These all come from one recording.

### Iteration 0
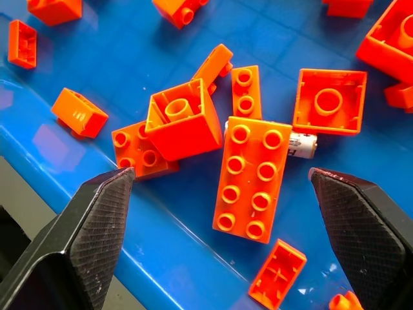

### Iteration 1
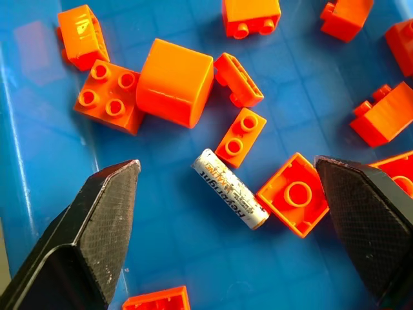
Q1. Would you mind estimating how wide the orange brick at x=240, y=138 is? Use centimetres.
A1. 1.5 cm

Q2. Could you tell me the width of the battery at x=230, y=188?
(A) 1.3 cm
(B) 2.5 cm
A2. A

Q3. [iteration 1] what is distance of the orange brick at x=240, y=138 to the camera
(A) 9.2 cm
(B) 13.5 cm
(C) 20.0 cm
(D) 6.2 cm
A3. B

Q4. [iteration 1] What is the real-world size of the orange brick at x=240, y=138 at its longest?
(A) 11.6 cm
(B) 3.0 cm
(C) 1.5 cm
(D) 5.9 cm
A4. B

